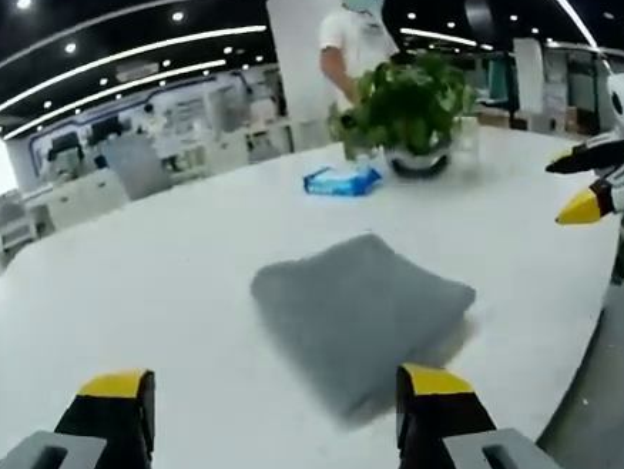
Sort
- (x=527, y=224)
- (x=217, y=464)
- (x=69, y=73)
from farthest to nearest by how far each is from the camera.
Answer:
(x=69, y=73) > (x=527, y=224) > (x=217, y=464)

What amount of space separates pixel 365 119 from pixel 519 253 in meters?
0.476

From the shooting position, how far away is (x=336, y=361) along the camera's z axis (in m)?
0.248

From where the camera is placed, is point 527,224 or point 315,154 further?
point 315,154

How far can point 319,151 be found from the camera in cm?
122.3

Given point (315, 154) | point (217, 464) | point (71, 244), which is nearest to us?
point (217, 464)

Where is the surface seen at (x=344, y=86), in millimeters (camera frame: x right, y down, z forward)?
(187, -771, 1445)

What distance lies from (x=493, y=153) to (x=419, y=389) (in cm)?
107.4

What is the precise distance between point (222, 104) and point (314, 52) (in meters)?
1.290

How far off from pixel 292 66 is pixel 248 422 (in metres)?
4.119

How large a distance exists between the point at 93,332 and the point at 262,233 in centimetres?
34.5

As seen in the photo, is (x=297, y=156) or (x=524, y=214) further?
(x=297, y=156)

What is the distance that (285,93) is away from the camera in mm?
3874

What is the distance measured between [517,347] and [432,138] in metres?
0.535

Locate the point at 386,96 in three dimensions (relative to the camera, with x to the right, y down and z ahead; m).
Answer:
(0.186, -0.326, 0.652)

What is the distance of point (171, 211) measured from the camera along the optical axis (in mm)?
796

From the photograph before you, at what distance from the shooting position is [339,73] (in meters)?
1.441

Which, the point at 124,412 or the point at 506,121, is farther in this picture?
the point at 506,121

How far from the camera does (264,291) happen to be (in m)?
0.316

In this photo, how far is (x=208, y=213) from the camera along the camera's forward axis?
719 mm

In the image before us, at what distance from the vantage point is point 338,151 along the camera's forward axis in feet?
3.811

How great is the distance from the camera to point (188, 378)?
26.0 cm

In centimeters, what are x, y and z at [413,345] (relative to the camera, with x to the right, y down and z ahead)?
(9.6, 10.0, 25.4)
